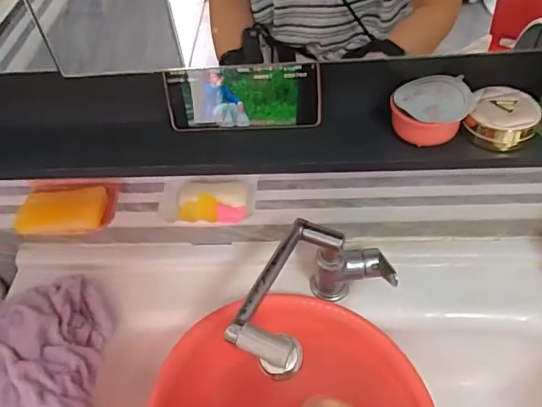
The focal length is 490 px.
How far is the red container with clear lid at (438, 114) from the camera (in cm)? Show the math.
Opposite edges: (389, 104), (475, 104)
True size across the line of sight ≈ 9.1 cm
Size in pixels = 475 − 389 = 86 px
Distance = focal length × true size ÷ size in pixels = 490 × 9.1 ÷ 86 = 51.8 cm
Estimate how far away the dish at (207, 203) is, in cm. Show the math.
Opposite edges: (159, 200), (255, 199)
True size across the line of sight ≈ 13.0 cm
Size in pixels = √((255 − 159)² + (200 − 199)²) = 96 px
Distance = focal length × true size ÷ size in pixels = 490 × 13.0 ÷ 96 = 66.4 cm
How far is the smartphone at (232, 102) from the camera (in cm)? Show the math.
Opposite edges: (166, 99), (321, 95)
True size across the line of sight ≈ 16.9 cm
Size in pixels = √((321 − 166)² + (99 − 95)²) = 155 px
Distance = focal length × true size ÷ size in pixels = 490 × 16.9 ÷ 155 = 53.4 cm
